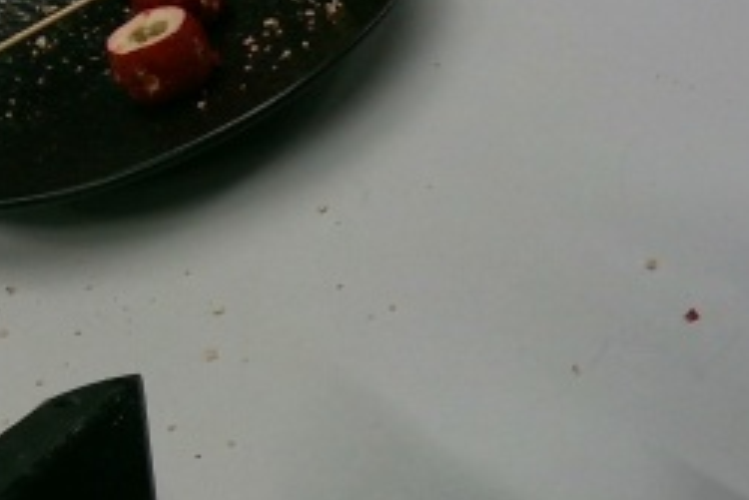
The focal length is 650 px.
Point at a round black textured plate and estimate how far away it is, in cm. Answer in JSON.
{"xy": [28, 136], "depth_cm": 21.0}
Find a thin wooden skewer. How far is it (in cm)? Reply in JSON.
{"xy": [22, 34], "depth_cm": 24.9}
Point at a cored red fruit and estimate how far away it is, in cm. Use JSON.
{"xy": [163, 61], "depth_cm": 19.2}
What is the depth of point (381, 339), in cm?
14.8
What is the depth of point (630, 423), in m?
0.124
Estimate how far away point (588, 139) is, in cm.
17.0
